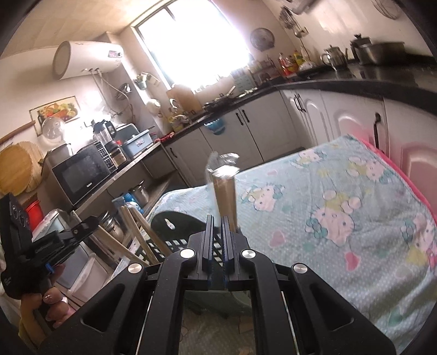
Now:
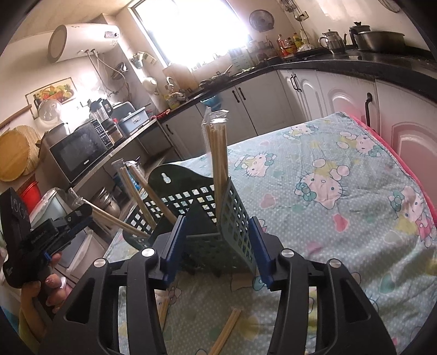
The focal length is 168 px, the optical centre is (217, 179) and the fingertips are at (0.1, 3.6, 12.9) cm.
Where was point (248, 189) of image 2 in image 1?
[256, 226]
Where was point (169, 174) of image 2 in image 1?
[173, 221]
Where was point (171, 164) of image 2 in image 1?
[173, 210]
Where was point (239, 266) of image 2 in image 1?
[247, 311]
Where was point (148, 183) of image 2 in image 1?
[152, 226]
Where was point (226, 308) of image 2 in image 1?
[233, 349]
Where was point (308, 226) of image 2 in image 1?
[319, 266]
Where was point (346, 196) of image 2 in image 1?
[358, 231]
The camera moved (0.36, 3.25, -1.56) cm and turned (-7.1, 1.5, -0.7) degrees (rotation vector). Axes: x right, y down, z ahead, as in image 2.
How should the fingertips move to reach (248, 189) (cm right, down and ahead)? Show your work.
In image 1: (256, 226)
Lens distortion: too large to triangulate
Estimated depth ≈ 35.3 cm
Right of the camera ≈ 6.7 cm
Down from the camera ≈ 2.2 cm
Offset = (right, down, depth) - fingertips = (6.7, 2.2, 35.3) - (0.1, 3.6, 12.9) = (6.6, -1.4, 22.4) cm
Would the fingertips close on that exact spot? no
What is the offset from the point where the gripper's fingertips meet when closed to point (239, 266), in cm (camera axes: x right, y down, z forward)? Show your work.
In image 1: (247, 311)
Lens distortion: too large to triangulate
Estimated depth ≈ 19.6 cm
Right of the camera ≈ 2.9 cm
Down from the camera ≈ 11.2 cm
Offset = (right, down, depth) - fingertips = (2.9, 11.2, 19.6) - (0.1, 3.6, 12.9) = (2.8, 7.6, 6.7) cm
Would the fingertips close on that exact spot? no
